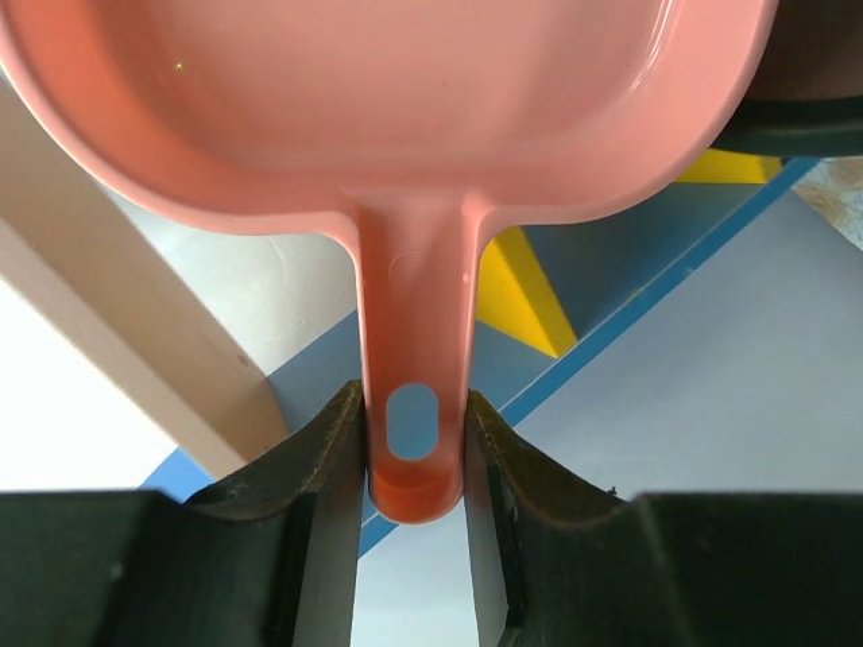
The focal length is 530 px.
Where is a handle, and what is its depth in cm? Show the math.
Location: (418, 262)
Edge pixels: (362, 356), (469, 363)
Size in pixels = √((469 − 362)² + (363 − 356)²) = 107 px
Physical size ≈ 2.5 cm
Depth = focal length × physical size ÷ size in pixels = 530 × 2.5 ÷ 107 = 12.4 cm
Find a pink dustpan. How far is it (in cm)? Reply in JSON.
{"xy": [399, 128], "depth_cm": 12.0}
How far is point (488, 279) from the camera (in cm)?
22.6
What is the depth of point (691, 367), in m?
0.38
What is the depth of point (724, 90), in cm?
10.3
